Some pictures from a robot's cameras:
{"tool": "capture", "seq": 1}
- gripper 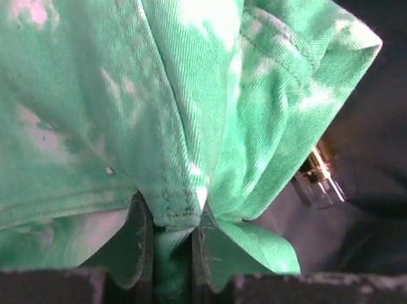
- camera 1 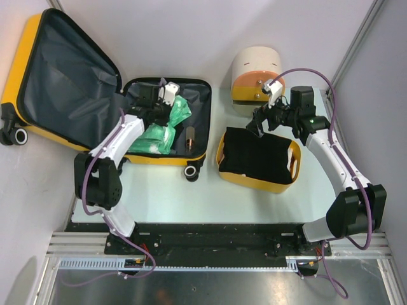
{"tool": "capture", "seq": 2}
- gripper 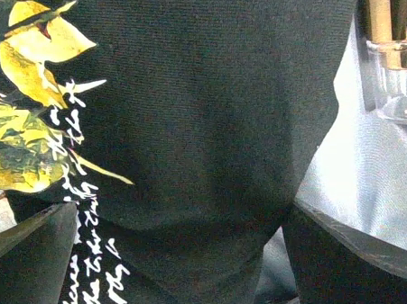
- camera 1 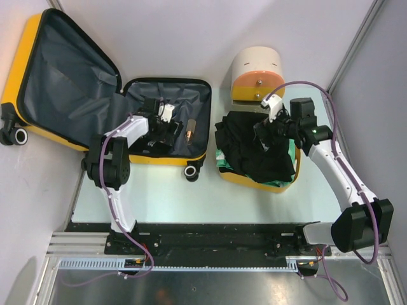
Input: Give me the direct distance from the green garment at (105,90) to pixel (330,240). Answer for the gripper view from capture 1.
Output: 9.4 inches
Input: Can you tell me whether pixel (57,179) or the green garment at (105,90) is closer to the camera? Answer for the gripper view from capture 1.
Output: the green garment at (105,90)
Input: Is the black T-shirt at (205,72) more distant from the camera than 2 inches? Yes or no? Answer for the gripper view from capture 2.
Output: yes
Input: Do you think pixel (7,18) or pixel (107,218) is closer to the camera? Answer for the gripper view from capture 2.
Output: pixel (7,18)
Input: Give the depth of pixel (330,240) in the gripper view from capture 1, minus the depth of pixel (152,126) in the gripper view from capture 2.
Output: 6.9 inches
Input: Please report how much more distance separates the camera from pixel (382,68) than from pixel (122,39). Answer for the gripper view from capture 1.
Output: 5.0 inches
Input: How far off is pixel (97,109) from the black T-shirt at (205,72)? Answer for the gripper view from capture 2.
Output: 1.4 inches
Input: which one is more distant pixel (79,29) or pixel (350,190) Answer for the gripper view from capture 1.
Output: pixel (350,190)
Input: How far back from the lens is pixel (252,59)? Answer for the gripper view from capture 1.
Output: 5.1 inches
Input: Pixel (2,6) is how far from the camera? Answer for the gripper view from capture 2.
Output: 4.1 inches
